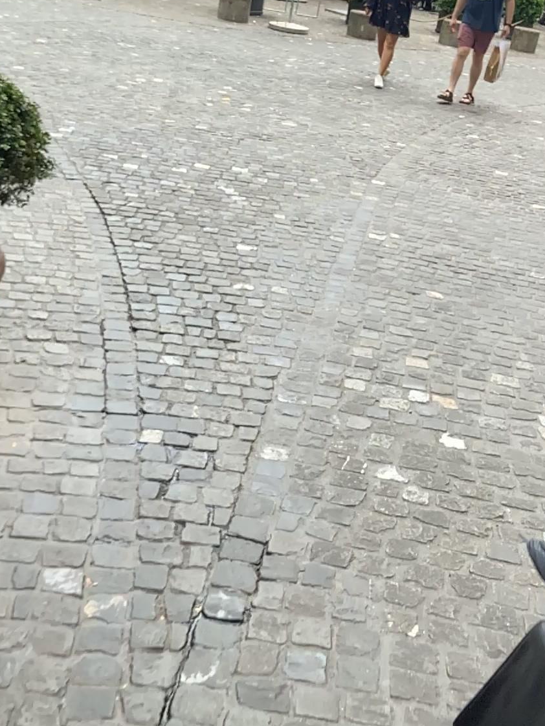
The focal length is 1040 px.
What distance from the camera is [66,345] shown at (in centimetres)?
355

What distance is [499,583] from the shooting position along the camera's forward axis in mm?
2541

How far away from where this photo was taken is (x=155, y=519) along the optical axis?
2.61 metres

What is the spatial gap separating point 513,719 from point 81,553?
145 cm

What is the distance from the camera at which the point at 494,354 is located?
410 centimetres

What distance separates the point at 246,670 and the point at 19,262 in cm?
260

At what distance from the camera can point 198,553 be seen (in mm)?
2498

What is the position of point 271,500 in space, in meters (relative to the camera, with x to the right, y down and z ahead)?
(0.00, 0.36, 2.78)

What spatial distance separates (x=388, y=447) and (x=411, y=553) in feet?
1.98

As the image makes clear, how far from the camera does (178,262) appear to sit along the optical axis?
462 cm

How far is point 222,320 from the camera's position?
402 centimetres

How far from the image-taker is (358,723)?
6.61 feet

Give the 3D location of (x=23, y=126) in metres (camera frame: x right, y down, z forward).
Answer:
(-0.62, -0.59, 2.59)

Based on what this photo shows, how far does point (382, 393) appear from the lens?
11.7 feet

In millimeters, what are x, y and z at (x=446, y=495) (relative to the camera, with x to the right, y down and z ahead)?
(489, 374, 2938)
